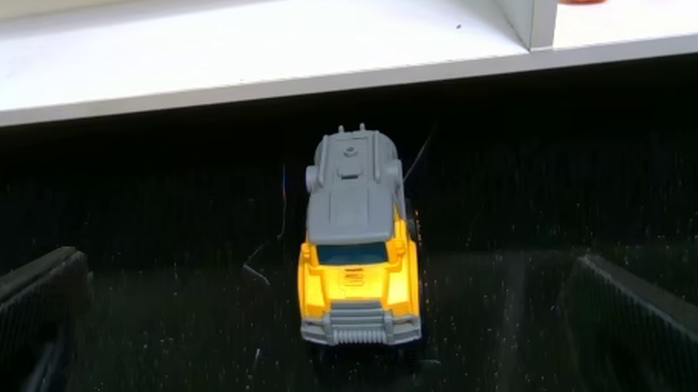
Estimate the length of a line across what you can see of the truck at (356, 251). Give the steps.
Physical span ≈ 11.0 cm
Opposite edges: (351, 132), (361, 344)
Span in pixels = √((361 - 351)² + (344 - 132)²) = 212 px
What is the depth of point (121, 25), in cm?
42.8
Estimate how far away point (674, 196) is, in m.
0.291
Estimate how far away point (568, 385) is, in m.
0.216
